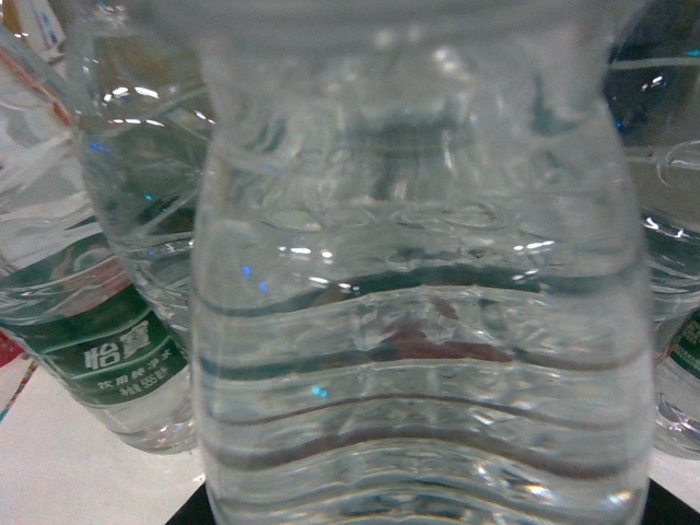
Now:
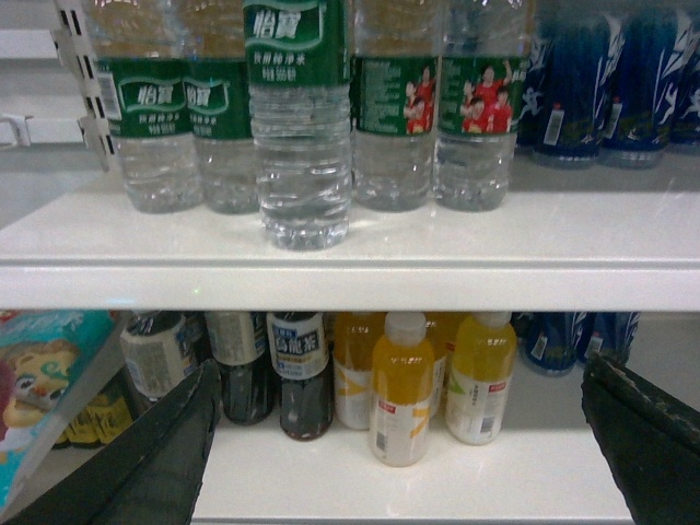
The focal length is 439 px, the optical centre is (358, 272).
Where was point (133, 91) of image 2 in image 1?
[74, 356]
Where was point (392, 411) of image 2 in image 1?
out of view
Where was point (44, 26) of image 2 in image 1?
out of view
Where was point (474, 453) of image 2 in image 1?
out of view
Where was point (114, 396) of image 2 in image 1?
hidden
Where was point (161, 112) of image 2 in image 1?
[139, 361]
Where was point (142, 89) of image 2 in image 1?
[90, 350]
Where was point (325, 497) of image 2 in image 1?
out of view
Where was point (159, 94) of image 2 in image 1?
[128, 341]
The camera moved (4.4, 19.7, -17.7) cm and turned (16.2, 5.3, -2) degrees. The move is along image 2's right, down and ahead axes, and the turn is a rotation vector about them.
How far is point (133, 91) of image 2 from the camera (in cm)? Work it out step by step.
Same point in image 1: (74, 356)
Lens distortion: small
Without the rotation = (74, 356) rotated by (-16.2, -5.3, 2) degrees = (-28, 495)
Disparity in y = 495 − 91 = 404 px
Pixels from centre = 495 − 272 = 223 px
Depth = (focal length × move down − pixels from centre × move ahead) ÷ disparity = (439 × 19.7 − 223 × (-17.7)) ÷ 404 = (8648.3 − (-3947.1)) ÷ 404 = 12595.4 ÷ 404 = 31.2 cm
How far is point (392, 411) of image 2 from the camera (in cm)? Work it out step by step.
Same point in image 1: out of view, so can't triangulate
Depth by eye ≈ 44.4 cm
